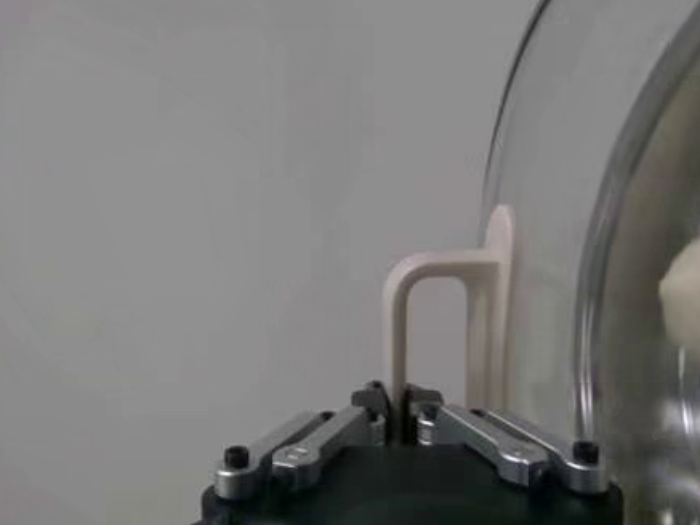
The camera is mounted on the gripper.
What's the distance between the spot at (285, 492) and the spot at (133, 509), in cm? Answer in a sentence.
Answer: The real-world distance between the spot at (285, 492) and the spot at (133, 509) is approximately 51.0 cm.
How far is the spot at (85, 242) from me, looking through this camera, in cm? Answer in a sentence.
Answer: Measured from the camera, the spot at (85, 242) is 56.7 cm away.
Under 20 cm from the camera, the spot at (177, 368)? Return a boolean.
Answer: False
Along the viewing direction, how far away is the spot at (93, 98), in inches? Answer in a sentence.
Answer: The estimated depth of the spot at (93, 98) from the camera is 22.3 in.
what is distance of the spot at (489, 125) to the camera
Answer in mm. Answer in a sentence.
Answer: The spot at (489, 125) has a depth from the camera of 532 mm.
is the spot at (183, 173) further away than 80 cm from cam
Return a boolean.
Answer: False
